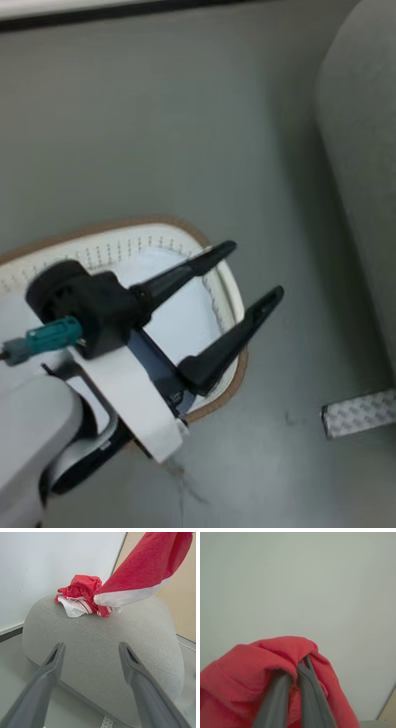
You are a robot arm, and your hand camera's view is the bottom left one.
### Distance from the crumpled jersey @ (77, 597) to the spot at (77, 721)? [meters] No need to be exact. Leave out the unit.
0.45

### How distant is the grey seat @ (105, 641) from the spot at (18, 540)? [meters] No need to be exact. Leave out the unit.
0.52

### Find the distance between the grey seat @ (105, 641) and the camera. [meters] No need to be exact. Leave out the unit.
0.38

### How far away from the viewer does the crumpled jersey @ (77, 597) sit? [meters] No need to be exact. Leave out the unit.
0.43

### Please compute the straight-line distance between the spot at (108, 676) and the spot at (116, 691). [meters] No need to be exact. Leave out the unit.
0.05

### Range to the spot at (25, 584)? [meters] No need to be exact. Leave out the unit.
0.62

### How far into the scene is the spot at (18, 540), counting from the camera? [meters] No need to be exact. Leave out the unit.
0.50

